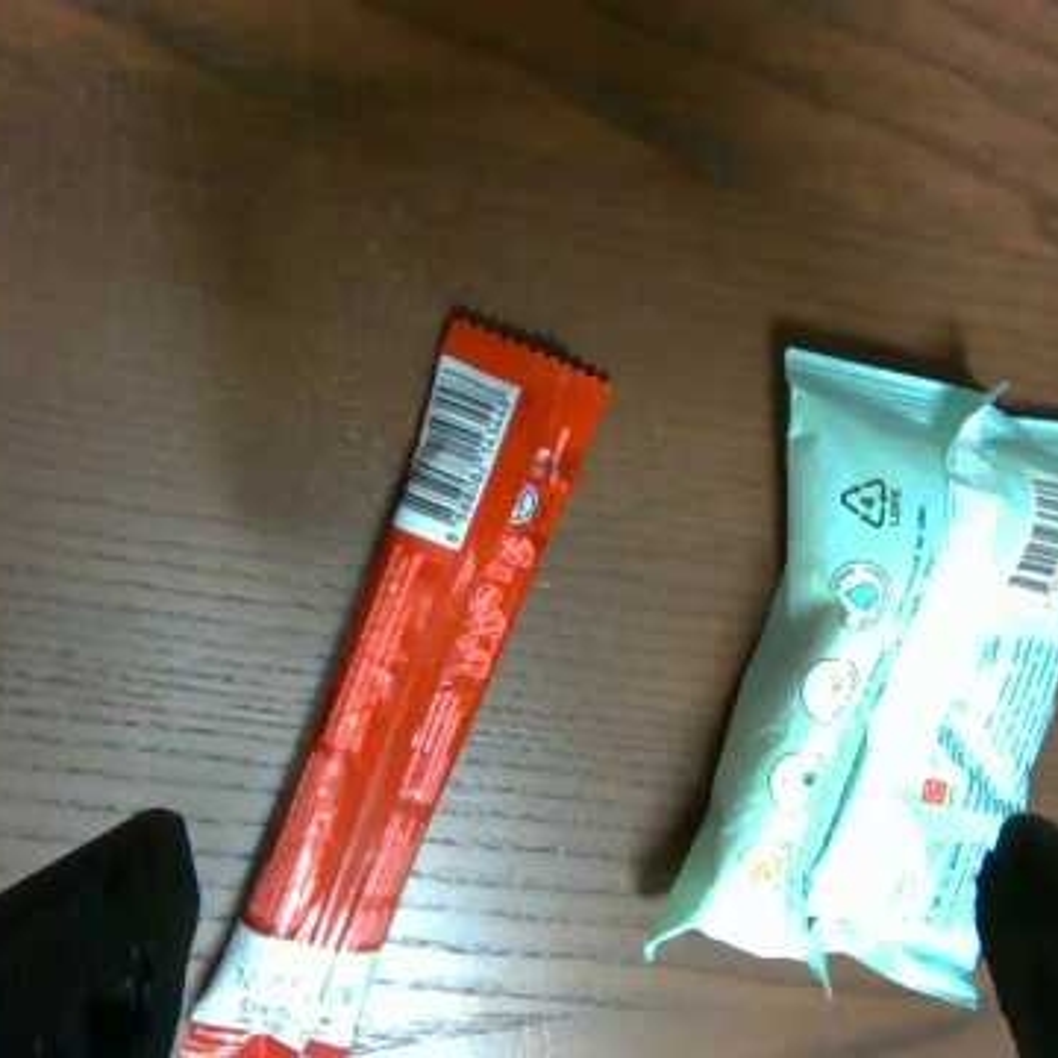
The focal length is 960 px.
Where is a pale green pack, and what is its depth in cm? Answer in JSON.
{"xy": [956, 501], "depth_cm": 18.2}
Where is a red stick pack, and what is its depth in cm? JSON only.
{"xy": [518, 401], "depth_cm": 18.0}
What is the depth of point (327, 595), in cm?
18.5
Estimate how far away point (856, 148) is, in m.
0.191
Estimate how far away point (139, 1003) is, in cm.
8.5
